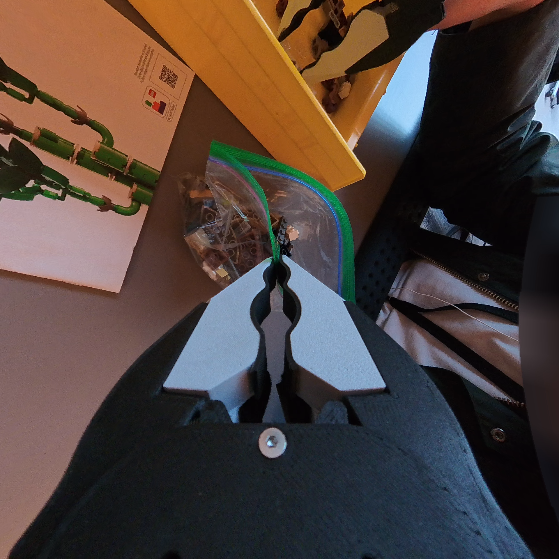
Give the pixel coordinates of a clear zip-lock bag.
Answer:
(242,217)

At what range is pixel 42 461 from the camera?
0.187 metres

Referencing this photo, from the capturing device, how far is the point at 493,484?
0.761 ft

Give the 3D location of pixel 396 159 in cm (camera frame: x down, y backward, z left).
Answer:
(-19.0, -37.0, -18.4)

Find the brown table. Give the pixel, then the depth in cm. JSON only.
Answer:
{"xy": [60, 348], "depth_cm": 18.1}

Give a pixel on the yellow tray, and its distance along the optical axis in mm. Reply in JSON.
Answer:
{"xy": [302, 136], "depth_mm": 194}

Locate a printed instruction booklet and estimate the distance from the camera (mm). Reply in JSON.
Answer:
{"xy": [75, 242], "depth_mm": 175}

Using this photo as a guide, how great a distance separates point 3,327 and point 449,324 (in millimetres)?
450

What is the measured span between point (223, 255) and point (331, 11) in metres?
0.291

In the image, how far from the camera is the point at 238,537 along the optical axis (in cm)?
3.9

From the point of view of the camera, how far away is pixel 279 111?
0.185 m

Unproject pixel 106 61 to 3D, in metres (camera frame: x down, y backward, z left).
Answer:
(-0.156, -0.168, 0.124)

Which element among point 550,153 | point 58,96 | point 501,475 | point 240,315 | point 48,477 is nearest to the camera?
point 240,315

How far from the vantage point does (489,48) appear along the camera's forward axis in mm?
217

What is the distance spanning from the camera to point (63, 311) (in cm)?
17.8

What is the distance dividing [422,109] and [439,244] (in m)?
0.223

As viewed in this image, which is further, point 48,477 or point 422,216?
point 422,216

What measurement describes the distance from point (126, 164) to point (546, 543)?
47.9 centimetres

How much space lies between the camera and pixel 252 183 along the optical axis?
0.464 ft

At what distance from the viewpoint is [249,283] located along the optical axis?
0.351 ft

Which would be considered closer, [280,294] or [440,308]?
[280,294]
